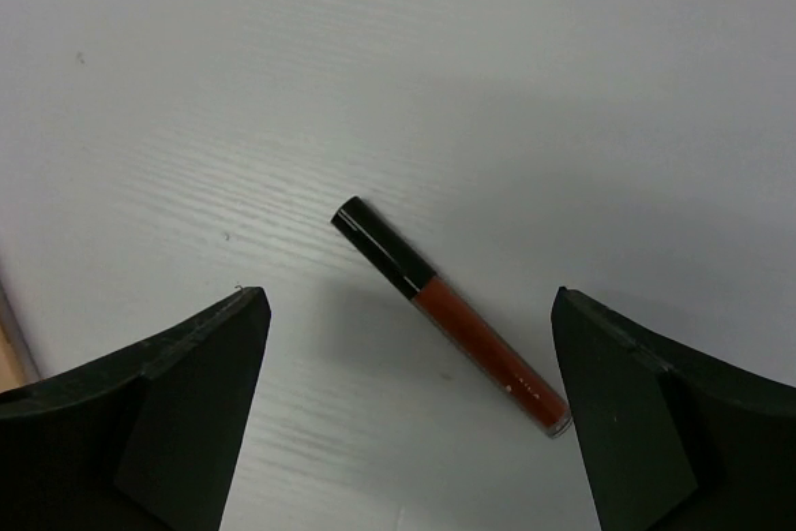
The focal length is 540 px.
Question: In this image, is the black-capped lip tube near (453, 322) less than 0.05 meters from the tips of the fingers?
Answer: Yes.

